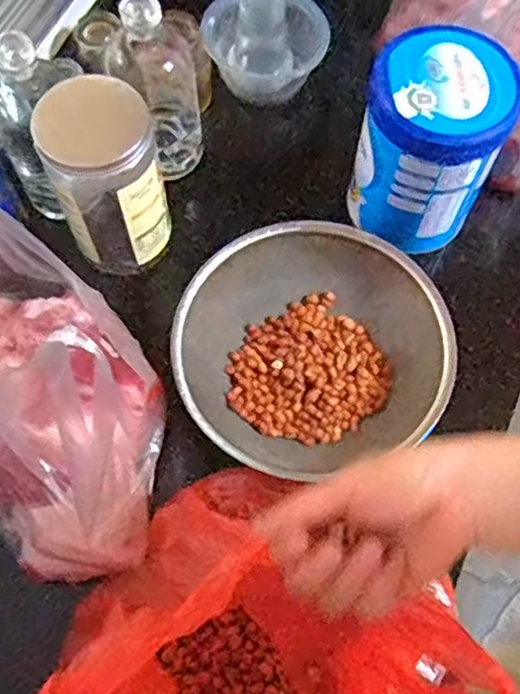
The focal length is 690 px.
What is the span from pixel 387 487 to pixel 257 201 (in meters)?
0.547

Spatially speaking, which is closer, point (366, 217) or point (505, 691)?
point (505, 691)

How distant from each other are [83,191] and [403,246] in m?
0.316

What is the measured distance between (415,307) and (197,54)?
1.175ft

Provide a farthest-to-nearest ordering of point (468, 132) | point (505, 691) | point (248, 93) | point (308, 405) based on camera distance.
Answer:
point (248, 93) > point (308, 405) > point (468, 132) > point (505, 691)

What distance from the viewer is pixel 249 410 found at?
63.3 cm

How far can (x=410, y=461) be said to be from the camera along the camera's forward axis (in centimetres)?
37.0

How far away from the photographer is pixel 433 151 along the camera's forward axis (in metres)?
0.588

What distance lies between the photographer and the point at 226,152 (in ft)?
2.669

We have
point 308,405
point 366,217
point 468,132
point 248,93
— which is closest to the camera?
point 468,132

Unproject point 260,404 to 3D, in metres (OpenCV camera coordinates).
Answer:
(0.001, 0.053, 0.636)

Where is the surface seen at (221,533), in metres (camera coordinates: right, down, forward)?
(-0.026, 0.128, 0.467)

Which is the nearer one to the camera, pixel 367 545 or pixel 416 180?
pixel 367 545

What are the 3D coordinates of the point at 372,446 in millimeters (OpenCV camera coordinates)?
(101, 89, 612)

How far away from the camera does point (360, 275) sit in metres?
0.664

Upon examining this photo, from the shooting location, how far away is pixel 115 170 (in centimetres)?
58.0

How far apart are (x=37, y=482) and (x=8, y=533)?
0.060 m

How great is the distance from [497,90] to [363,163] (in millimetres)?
133

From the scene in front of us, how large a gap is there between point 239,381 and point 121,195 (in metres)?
0.196

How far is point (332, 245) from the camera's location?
25.84 inches

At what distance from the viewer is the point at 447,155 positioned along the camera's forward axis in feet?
1.929

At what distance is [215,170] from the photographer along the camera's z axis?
0.802 m

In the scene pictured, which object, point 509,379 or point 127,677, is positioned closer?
point 127,677
